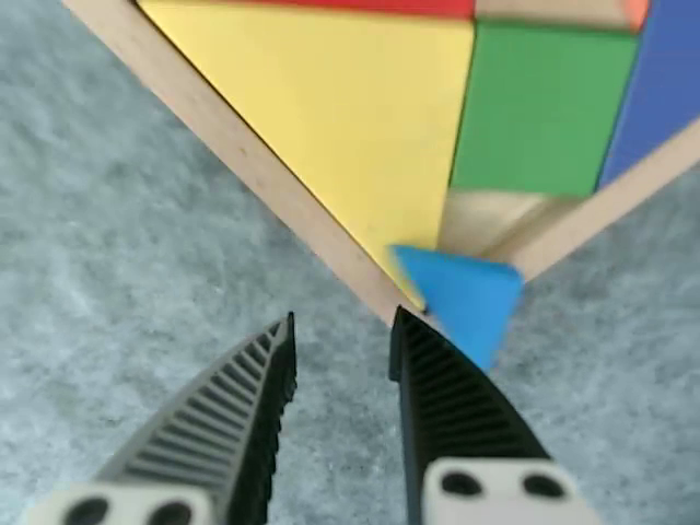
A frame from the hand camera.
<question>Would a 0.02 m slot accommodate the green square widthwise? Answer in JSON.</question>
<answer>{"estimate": false}</answer>
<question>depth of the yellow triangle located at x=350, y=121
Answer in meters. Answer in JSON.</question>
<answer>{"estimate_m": 0.103}</answer>
